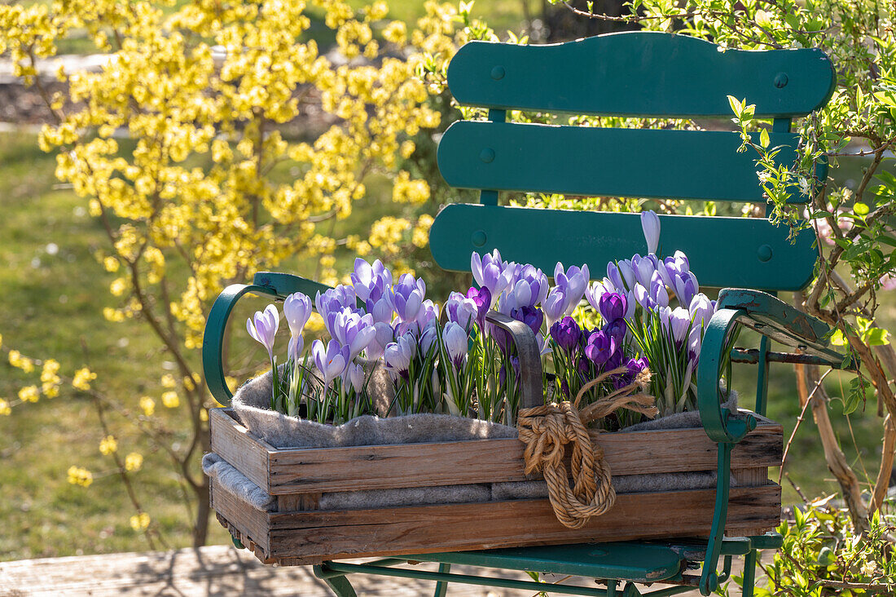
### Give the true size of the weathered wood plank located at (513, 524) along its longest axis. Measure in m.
0.45

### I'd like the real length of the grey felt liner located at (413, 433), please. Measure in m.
0.44

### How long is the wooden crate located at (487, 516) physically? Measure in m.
0.49

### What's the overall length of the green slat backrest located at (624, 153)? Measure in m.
0.49

